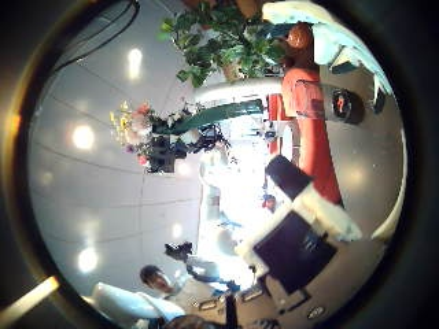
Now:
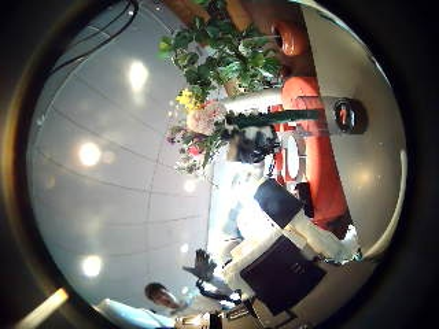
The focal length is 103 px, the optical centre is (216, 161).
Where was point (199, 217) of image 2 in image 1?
[191, 201]
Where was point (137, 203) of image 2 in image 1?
[130, 186]
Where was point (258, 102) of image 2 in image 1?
[257, 89]
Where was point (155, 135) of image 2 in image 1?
hidden
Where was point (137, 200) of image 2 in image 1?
[130, 183]
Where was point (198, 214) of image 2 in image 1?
[190, 198]
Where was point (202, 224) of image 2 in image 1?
[194, 208]
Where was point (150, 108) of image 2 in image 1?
[145, 89]
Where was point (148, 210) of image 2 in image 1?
[141, 193]
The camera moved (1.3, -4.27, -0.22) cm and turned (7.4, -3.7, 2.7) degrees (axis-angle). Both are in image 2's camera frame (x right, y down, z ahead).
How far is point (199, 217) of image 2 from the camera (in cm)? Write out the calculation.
Same point in image 1: (191, 201)
Lens distortion: small
With the camera's turn undone = (191, 201) rotated by (-7.4, 3.7, -2.7) degrees = (199, 218)
Shift in y = 218 - 217 = 1 px, too small to triangulate
Depth ≈ 266.0 cm
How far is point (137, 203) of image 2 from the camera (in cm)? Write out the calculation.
Same point in image 1: (130, 186)
Lens distortion: too large to triangulate
Depth ≈ 131.1 cm
